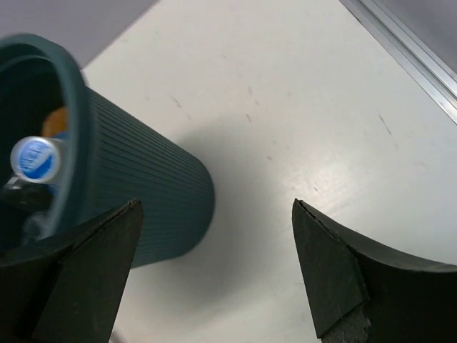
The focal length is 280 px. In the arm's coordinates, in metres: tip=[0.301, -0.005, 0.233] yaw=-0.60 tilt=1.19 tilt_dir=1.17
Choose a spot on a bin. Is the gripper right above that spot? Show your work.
Bin: pixel (119, 161)
Spot straight below the gripper: (301, 230)
Offset right in the picture ≈ -0.093 m
Offset up in the picture ≈ 0.043 m
Picture right, in the arm's axes = (cos(yaw), sin(yaw)) = (cos(-0.60), sin(-0.60)) = (0.825, -0.565)
Picture up, in the arm's axes = (-sin(yaw), cos(yaw)) = (0.565, 0.825)
Move = offset right × picture right + offset up × picture up = -0.093 × (0.825, -0.565) + 0.043 × (0.565, 0.825) = (-0.052, 0.088) m
Target = tip + move = (0.301, -0.005) + (-0.052, 0.088) = (0.249, 0.083) m
Length of the move = √((-0.052)² + 0.088²) = 0.102 m
Lined up (within 0.02 m)? 0.102 ≥ 0.02, so no
